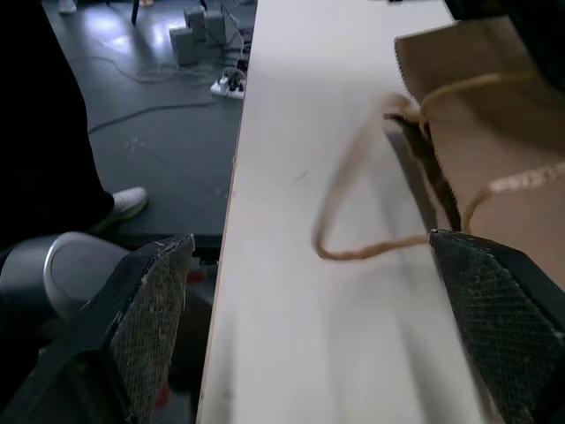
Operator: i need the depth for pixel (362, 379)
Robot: Approx. 14.3 cm
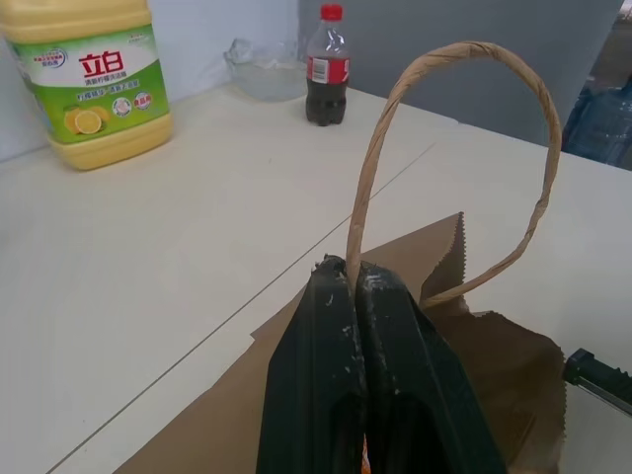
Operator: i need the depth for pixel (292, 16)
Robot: Approx. 79.3 cm
